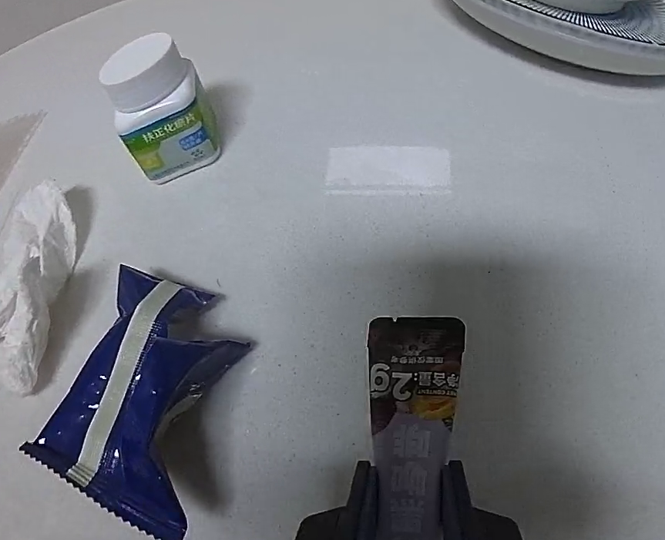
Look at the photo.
1. how about the surface at x=230, y=439, is it farther than 0.11 meters from the camera
Reply YES or NO.
YES
2. Report the depth value at the surface at x=542, y=508.
0.132 meters
3. What's the distance to the surface at x=515, y=201 from the camera position?
0.192 meters
4. For the log: distance between the surface at x=515, y=201 and the surface at x=502, y=344?
0.066 meters
5. is the surface at x=575, y=384 further away than 0.075 meters from cam
Reply YES or NO.
YES
6. What distance is the surface at x=502, y=344 from the camera at?
0.163 meters
7. the depth at the surface at x=555, y=13?
0.234 meters
8. I need to know: is the surface at x=663, y=226 over 0.1 meters from the camera? Reply YES or NO.
YES
